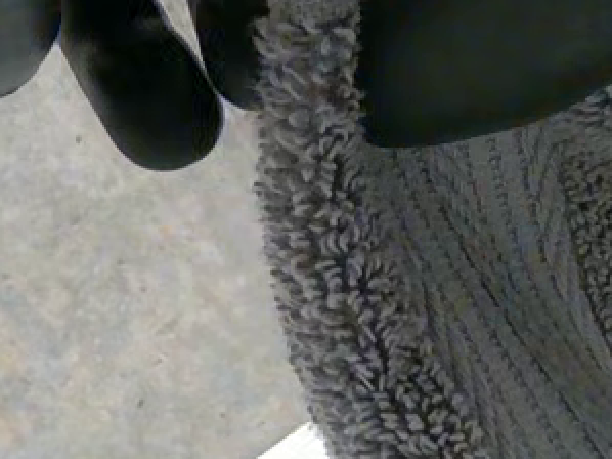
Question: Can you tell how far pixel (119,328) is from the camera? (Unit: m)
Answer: 0.69 meters or so.

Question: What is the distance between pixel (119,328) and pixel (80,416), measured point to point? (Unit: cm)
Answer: Around 8 centimeters.

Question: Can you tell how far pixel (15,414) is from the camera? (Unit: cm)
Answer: I'd say 66 centimeters.

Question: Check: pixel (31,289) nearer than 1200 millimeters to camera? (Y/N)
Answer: Y

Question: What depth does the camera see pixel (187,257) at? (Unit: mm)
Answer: Looks like 705 millimeters.

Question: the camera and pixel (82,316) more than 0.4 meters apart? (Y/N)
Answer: Y

